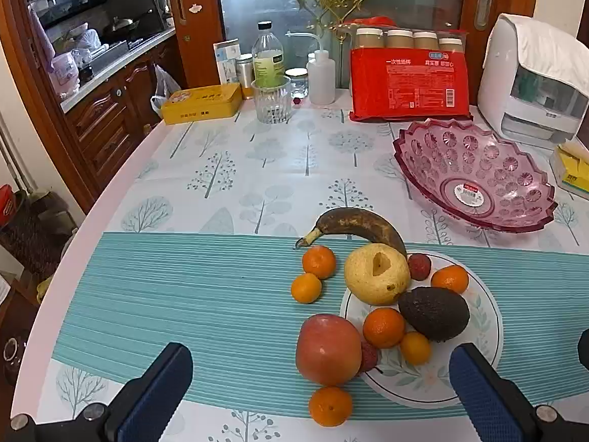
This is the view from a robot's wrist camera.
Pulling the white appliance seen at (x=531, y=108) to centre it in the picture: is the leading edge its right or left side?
left
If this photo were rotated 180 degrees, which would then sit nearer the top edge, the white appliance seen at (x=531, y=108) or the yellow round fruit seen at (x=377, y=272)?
the yellow round fruit
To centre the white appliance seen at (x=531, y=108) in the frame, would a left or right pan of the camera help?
right
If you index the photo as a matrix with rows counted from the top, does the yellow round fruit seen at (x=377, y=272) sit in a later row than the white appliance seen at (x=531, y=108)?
yes
